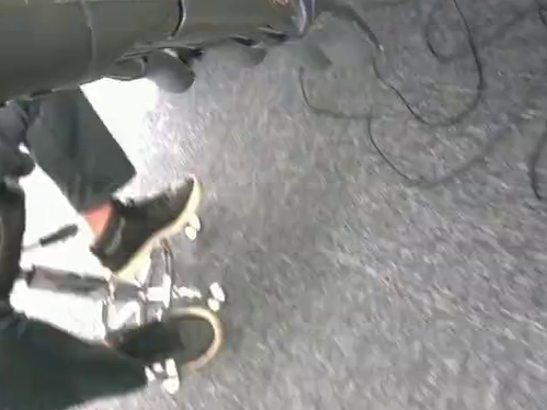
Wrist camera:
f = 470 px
how far is it pixel (x=144, y=137) to pixel (x=202, y=75)
I need it in millimetres.
Answer:
309 mm.
Please compare pixel (x=546, y=337) and pixel (x=355, y=115) and say which is nearer to the camera.
Answer:
Pixel (x=546, y=337).
Need depth of pixel (x=453, y=15) from the camera. I need it in millimetres.
Answer:
768 mm.
From pixel (x=546, y=337), how far is pixel (x=355, y=115), in millimetres?
Answer:
475 mm.
Say the depth of pixel (x=144, y=137). I need it in millimetres.
Answer:
1479 mm.
